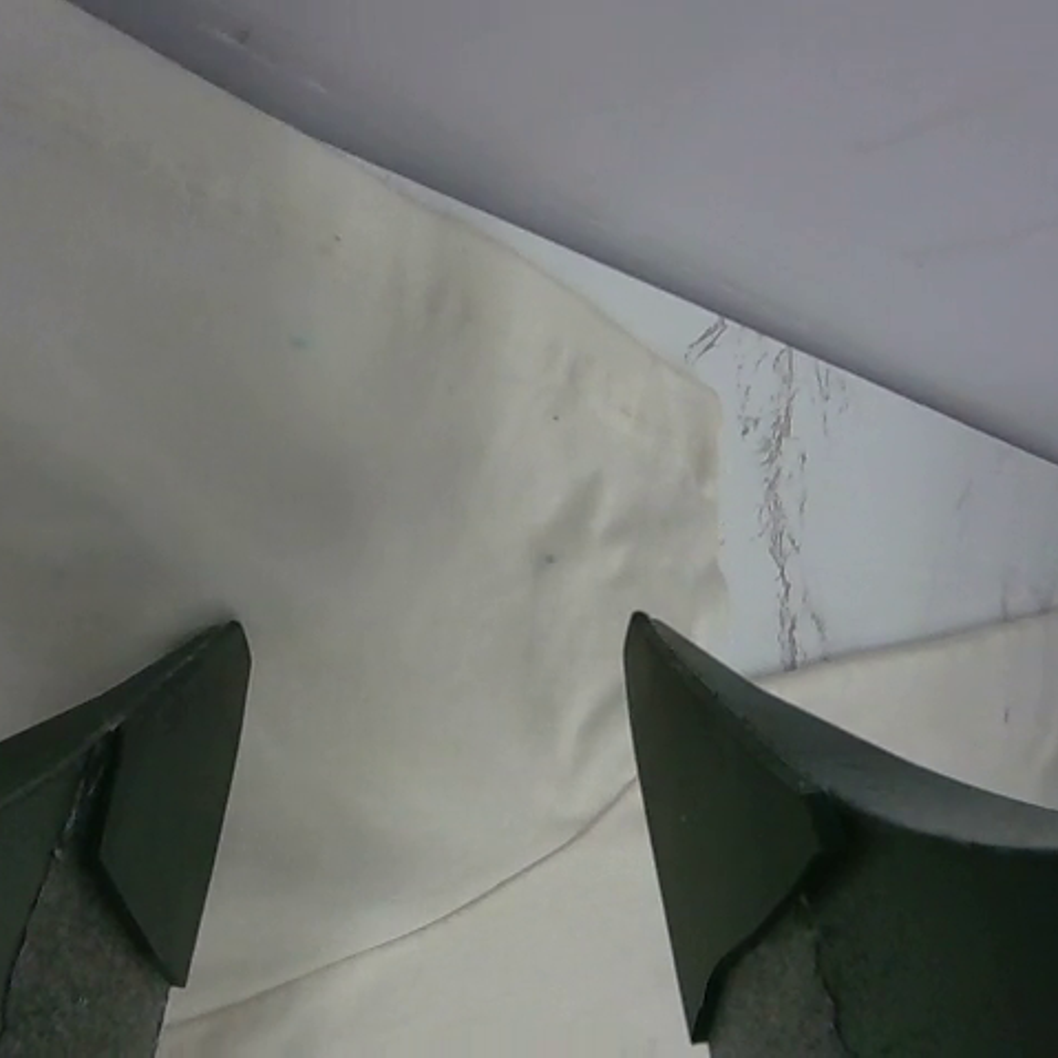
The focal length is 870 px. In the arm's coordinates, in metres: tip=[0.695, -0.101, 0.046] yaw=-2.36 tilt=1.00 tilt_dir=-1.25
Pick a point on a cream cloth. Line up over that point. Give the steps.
Cream cloth: at (272, 440)
Going straight down, the gripper lands at: (369, 626)
Error right in the picture ≈ -0.021 m
Error up in the picture ≈ 0.035 m
Picture right, in the arm's axes = (cos(yaw), sin(yaw)) = (cos(-2.36), sin(-2.36)) = (-0.710, -0.704)
Picture up, in the arm's axes = (-sin(yaw), cos(yaw)) = (0.704, -0.710)
Move = error right × picture right + error up × picture up = -0.021 × (-0.710, -0.704) + 0.035 × (0.704, -0.710) = (0.040, -0.010) m
Target = tip + move = (0.695, -0.101) + (0.040, -0.010) = (0.735, -0.111) m
Distance to move = √(0.040² + (-0.010)²) = 0.041 m
Lined up already (within 0.02 m)? 0.041 ≥ 0.02, so no
